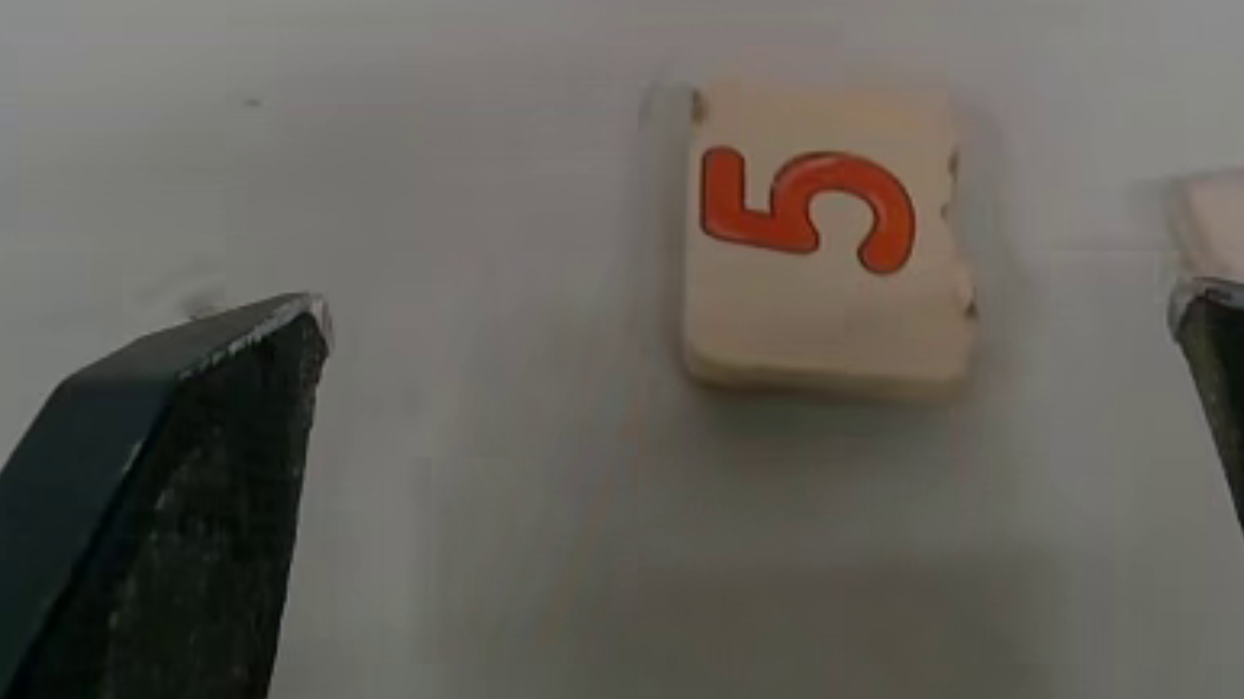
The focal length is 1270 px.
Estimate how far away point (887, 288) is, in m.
0.120
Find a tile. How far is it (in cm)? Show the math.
Position in the image: (826, 281)
Edge pixels: (687, 231), (957, 249)
Apparent span = sqrt((957 - 687)**2 + (249 - 231)**2) = 271 px
Real span ~ 2.6 cm
Distance from the camera = focal length * real span / apparent span = 1270 * 2.6 / 271 = 12.2 cm
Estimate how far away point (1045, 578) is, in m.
0.107
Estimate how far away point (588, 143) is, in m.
0.133
